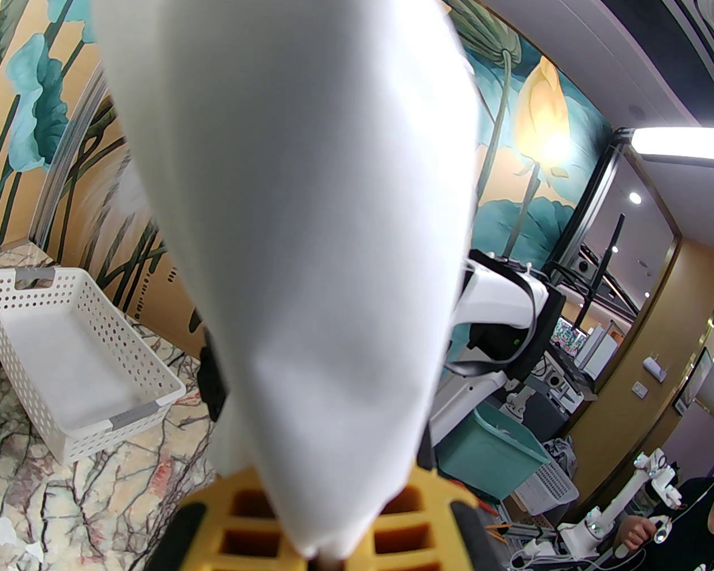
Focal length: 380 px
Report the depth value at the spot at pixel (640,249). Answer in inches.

127

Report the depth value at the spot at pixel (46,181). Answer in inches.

22

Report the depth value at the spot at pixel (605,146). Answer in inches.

27

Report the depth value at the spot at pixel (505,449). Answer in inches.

30

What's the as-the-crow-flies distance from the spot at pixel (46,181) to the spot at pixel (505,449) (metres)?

1.18

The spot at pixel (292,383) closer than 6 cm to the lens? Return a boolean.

true

